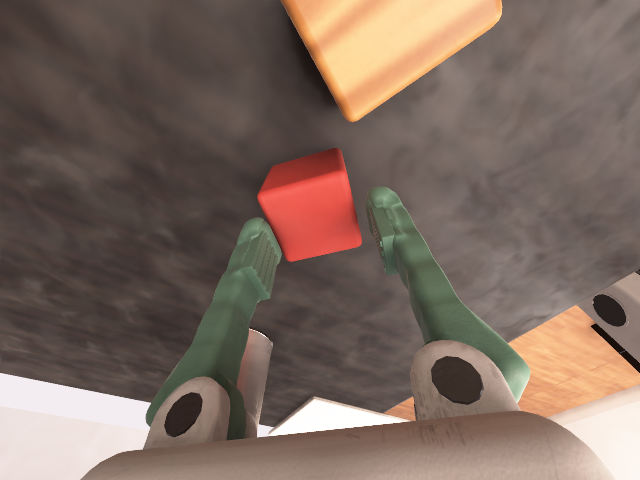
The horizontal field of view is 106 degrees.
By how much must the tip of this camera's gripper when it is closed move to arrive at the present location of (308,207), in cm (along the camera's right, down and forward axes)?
(-0.6, -1.0, -0.6)

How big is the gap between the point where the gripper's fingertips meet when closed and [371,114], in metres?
0.078

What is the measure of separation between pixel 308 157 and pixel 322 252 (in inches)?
2.44

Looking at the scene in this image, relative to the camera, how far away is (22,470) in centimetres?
202.5

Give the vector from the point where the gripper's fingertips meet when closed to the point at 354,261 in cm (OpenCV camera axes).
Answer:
(3.1, 2.7, 8.1)

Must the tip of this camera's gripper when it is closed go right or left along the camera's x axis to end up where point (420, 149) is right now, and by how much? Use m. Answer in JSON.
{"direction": "right", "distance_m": 0.067}

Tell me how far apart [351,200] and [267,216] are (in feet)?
0.154

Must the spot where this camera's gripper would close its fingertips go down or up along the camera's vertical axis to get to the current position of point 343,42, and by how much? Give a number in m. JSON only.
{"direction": "up", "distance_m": 0.060}

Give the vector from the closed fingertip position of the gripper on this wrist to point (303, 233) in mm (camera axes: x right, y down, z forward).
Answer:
(-10, 4, 4)

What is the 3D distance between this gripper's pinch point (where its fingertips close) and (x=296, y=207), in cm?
1.7

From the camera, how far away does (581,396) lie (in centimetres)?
208.1

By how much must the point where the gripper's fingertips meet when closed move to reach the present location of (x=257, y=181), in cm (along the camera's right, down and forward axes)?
(-4.5, -3.5, 3.8)

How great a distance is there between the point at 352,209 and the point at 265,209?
47mm

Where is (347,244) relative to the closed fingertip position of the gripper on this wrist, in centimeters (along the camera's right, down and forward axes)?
(1.6, 1.0, 0.8)

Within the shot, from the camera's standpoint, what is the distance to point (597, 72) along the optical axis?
0.136 metres

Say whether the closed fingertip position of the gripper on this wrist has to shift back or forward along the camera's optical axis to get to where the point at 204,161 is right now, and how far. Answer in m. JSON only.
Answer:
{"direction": "forward", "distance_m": 0.030}

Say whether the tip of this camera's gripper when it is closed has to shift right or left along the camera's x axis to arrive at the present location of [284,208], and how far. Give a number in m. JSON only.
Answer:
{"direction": "left", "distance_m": 0.019}

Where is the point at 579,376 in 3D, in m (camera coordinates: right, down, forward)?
(2.027, 1.066, 1.879)

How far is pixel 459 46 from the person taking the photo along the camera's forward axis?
0.275 ft

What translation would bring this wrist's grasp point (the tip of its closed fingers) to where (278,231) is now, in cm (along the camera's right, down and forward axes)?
(-2.4, 0.2, 0.3)
